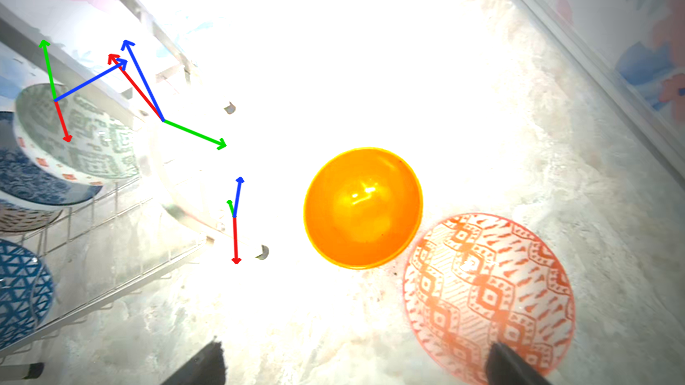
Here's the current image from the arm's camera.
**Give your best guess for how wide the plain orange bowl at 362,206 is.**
Around 11.6 cm.

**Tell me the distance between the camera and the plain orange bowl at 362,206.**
Around 29.4 cm.

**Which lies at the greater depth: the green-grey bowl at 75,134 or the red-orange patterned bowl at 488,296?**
The green-grey bowl.

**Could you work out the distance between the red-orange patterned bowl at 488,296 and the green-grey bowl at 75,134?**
Around 50.0 cm.

